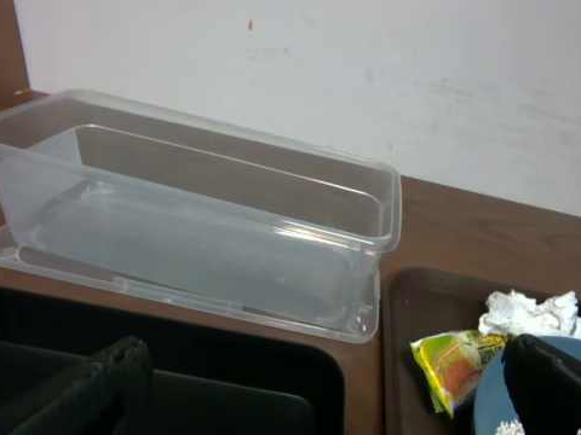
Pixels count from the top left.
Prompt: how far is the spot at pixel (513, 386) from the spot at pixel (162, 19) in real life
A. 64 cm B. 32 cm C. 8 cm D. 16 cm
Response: A

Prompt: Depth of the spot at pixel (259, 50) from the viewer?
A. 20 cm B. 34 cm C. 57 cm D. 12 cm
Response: C

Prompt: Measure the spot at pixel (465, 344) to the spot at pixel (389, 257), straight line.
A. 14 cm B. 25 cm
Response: A

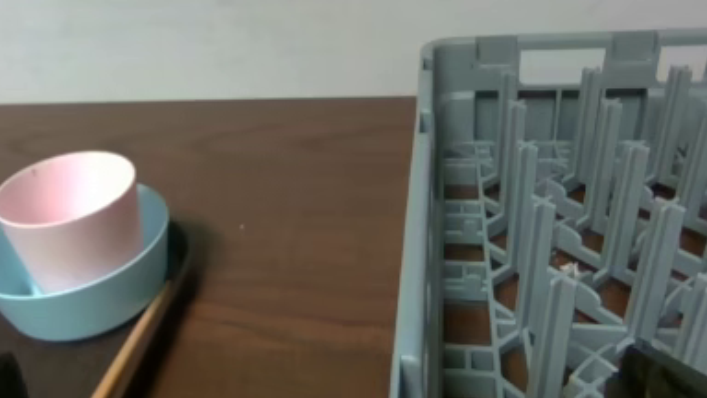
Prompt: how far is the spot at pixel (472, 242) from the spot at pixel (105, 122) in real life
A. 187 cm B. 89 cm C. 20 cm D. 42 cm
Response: D

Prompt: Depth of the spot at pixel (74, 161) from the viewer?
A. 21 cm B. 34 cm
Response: B

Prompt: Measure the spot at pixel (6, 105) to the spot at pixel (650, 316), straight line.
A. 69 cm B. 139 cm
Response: A

